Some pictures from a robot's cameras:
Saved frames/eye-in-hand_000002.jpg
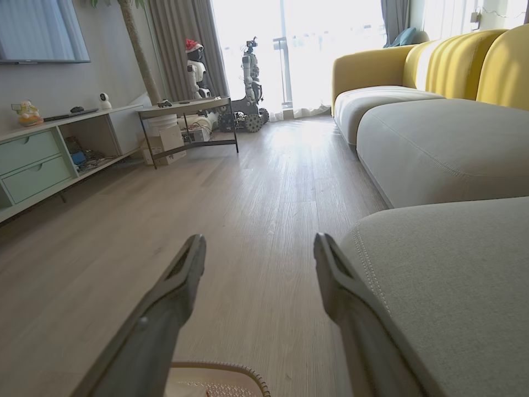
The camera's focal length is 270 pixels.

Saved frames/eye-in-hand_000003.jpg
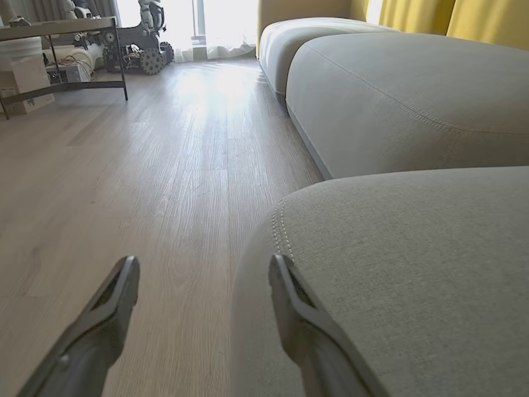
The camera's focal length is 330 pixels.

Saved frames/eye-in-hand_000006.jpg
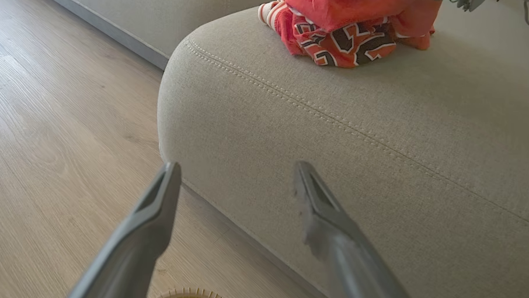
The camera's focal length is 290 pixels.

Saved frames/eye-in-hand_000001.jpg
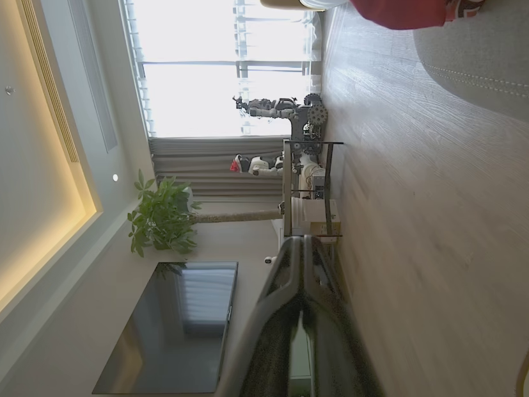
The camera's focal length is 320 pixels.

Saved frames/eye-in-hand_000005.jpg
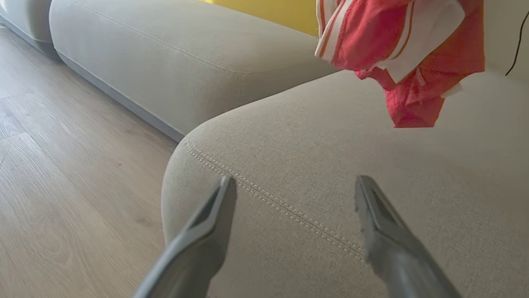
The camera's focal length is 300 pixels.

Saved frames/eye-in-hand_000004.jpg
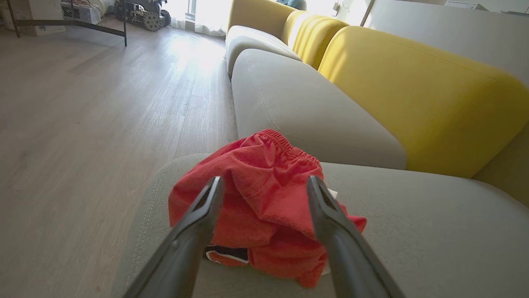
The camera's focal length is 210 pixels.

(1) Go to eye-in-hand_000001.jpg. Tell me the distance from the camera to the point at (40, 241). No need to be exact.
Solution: About 320 cm.
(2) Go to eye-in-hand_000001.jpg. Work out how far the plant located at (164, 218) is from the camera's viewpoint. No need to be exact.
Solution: About 382 cm.
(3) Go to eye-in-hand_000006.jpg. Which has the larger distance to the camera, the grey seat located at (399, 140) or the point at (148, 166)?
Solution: The point at (148, 166).
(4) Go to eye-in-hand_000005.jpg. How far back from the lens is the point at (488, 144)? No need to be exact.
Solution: About 44 cm.
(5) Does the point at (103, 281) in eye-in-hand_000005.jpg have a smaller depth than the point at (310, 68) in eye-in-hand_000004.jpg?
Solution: Yes.
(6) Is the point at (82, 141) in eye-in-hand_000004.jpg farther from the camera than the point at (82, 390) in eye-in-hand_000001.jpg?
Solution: No.
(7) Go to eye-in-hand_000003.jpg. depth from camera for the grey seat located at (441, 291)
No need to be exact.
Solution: About 21 cm.
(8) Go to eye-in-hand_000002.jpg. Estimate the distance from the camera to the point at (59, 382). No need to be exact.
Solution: About 64 cm.
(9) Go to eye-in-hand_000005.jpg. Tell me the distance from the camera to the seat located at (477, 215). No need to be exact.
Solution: About 31 cm.
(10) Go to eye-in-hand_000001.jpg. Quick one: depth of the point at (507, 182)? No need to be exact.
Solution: About 65 cm.
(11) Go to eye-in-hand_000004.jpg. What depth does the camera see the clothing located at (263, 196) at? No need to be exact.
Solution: About 17 cm.
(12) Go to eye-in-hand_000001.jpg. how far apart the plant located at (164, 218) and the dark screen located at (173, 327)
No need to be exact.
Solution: About 156 cm.
